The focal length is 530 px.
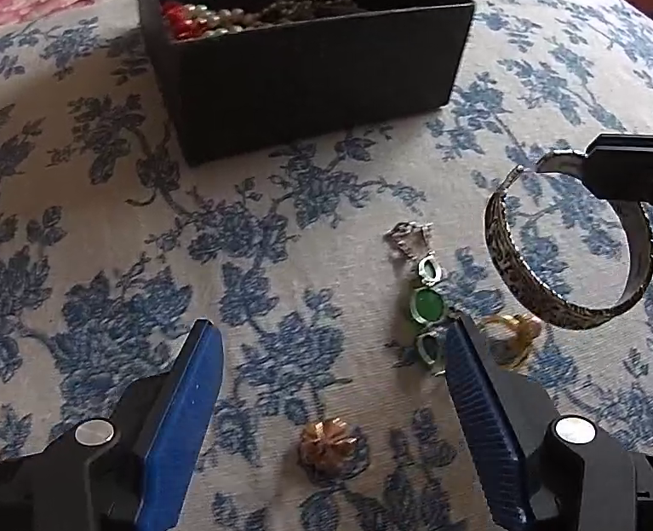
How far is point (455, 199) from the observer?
204 millimetres

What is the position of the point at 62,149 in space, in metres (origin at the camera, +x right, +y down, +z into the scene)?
(-0.114, -0.047, 0.201)

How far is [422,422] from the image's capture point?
0.491ft

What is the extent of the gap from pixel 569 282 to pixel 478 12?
211mm

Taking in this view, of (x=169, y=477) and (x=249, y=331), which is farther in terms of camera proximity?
(x=249, y=331)

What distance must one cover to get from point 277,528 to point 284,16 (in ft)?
0.823

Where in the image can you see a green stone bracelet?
(426,302)

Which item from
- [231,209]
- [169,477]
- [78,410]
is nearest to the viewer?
[169,477]

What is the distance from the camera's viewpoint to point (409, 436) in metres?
0.147

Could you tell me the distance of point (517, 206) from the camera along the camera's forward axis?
205 mm

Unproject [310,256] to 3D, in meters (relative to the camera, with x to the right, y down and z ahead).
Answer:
(-0.006, -0.003, 0.182)

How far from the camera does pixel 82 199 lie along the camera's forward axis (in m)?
0.187

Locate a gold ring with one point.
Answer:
(519, 328)

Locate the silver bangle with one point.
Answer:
[571,255]

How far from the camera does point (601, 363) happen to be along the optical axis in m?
0.164

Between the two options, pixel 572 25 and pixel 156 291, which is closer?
pixel 156 291

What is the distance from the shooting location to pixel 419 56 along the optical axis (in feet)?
0.664

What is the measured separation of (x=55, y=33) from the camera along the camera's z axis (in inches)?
10.03

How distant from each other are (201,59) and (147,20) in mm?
82

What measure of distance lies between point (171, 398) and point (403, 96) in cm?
17.4
